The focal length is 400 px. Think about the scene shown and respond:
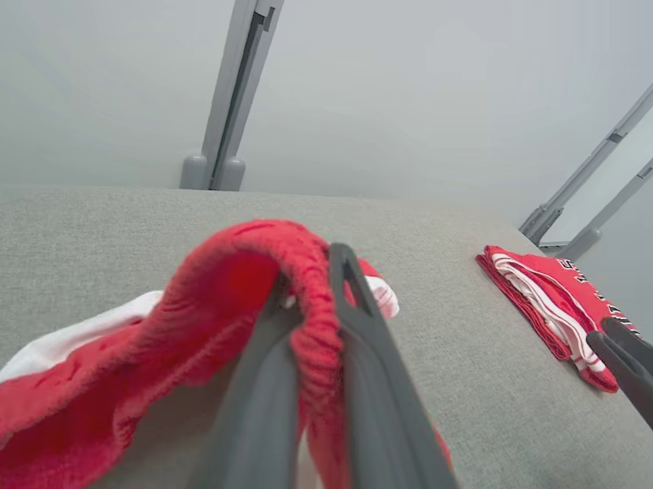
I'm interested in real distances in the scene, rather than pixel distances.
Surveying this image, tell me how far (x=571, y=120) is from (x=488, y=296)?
31.55 inches

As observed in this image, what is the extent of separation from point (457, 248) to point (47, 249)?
1.457ft

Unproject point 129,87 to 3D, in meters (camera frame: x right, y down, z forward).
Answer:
(-0.289, -0.232, 0.573)

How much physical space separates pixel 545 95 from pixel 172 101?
817 mm

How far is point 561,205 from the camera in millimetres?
1222

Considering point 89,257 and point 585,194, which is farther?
point 585,194

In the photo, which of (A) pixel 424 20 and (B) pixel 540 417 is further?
(A) pixel 424 20

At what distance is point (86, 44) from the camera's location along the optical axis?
513 mm

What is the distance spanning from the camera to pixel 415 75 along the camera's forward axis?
73.5 centimetres

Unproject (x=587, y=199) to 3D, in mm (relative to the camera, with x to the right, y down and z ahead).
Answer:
(795, -137, 1182)

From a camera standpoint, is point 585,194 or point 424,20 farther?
point 585,194

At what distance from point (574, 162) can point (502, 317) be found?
3.110 ft

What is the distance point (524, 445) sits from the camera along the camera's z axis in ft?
1.060

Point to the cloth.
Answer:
(80,404)

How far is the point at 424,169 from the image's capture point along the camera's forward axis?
0.936 metres

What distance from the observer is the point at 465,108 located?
842mm

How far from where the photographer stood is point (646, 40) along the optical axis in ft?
2.903

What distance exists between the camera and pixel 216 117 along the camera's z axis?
65.8 cm
